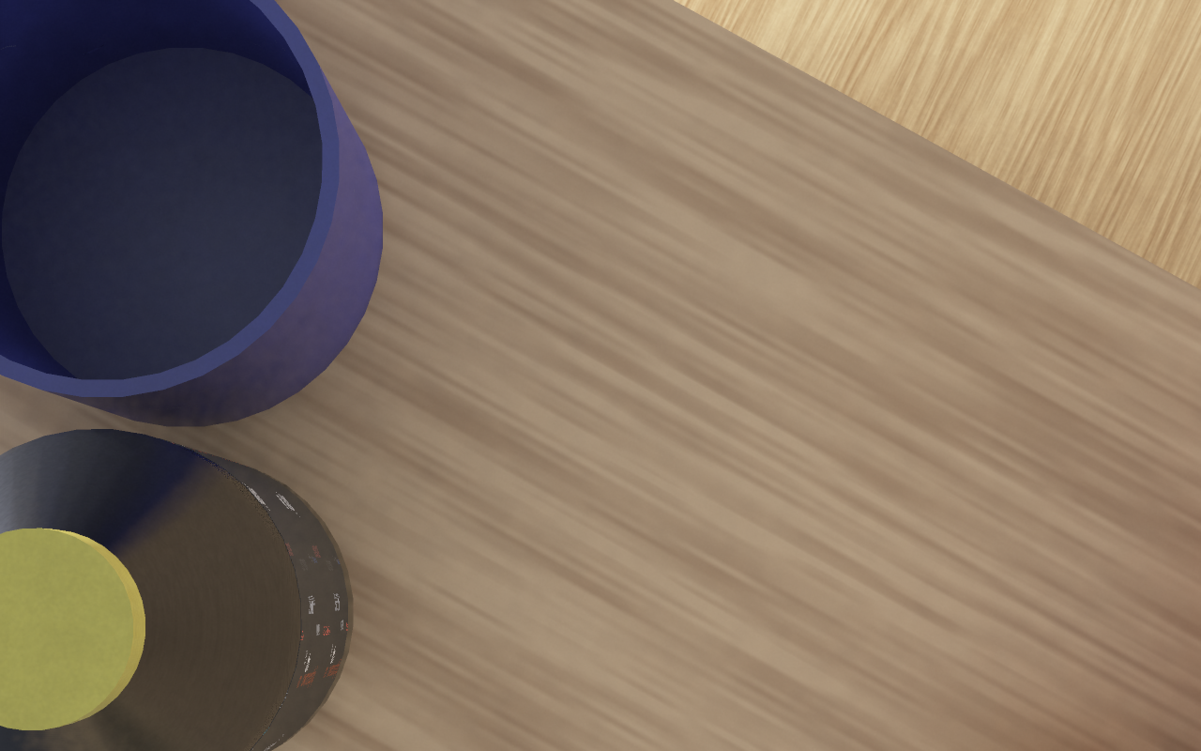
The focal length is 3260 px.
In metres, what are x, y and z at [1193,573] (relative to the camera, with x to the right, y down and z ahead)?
(0.124, 0.041, 0.684)

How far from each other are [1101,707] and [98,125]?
24.3cm

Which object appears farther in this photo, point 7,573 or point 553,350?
point 553,350

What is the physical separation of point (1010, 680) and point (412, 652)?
125 mm

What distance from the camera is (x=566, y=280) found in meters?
0.69

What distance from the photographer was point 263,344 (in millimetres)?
583

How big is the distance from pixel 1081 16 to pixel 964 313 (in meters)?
0.54

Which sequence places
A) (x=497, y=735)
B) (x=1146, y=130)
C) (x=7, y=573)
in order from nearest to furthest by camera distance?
(x=7, y=573)
(x=497, y=735)
(x=1146, y=130)

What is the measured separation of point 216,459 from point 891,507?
0.536ft

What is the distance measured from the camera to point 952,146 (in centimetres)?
119.9

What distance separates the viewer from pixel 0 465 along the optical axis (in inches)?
21.35

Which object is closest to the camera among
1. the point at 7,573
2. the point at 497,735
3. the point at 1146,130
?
the point at 7,573

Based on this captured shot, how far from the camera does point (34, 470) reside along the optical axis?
0.53m

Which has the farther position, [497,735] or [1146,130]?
[1146,130]

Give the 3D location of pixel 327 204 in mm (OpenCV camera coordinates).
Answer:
(-48, -30, 573)

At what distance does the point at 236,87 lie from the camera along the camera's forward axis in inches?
27.01

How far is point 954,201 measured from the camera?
689 mm

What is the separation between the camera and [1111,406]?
2.250 ft

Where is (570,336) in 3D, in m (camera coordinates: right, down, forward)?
(-0.006, -0.008, 0.687)

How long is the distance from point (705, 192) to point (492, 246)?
46mm

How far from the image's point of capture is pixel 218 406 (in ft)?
2.10

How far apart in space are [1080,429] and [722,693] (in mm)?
93
